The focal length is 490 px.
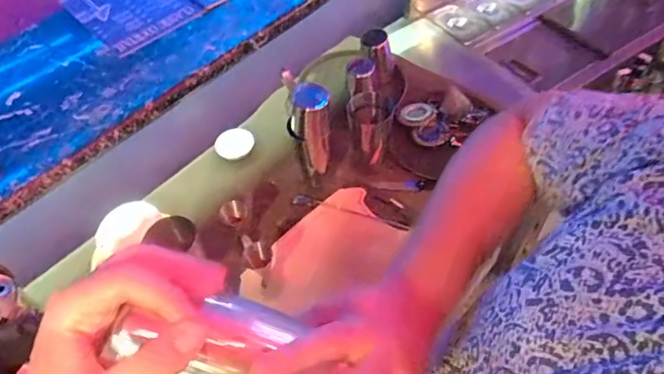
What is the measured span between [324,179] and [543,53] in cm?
76.3

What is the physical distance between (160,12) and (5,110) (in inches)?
14.34

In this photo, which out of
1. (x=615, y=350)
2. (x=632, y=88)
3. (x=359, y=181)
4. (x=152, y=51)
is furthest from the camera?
(x=632, y=88)

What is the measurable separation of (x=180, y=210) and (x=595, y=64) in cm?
113.0

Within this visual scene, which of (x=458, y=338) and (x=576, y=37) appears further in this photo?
(x=576, y=37)

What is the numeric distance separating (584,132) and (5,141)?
888 mm

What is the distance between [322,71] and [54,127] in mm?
664

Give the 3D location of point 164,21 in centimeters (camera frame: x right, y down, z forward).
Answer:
(-35.4, -34.9, 103.8)

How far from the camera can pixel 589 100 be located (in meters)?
0.438

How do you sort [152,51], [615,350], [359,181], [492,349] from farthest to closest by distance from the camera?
[359,181], [152,51], [492,349], [615,350]

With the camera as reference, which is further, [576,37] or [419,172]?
[576,37]

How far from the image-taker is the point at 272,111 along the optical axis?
1.136 meters

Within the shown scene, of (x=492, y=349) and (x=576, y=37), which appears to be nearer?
(x=492, y=349)

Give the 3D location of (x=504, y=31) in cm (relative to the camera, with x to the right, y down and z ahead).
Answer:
(51.0, -46.1, 145.4)

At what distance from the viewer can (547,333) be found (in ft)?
1.009

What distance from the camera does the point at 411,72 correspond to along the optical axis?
1307 millimetres

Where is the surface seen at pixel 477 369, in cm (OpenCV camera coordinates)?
(10.6, 13.3, 35.9)

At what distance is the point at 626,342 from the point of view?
0.262 m

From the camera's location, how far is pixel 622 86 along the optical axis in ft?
4.410

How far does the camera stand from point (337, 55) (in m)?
1.351

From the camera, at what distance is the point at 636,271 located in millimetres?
284

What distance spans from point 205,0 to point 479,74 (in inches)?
30.00

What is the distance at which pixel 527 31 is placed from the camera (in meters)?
1.445
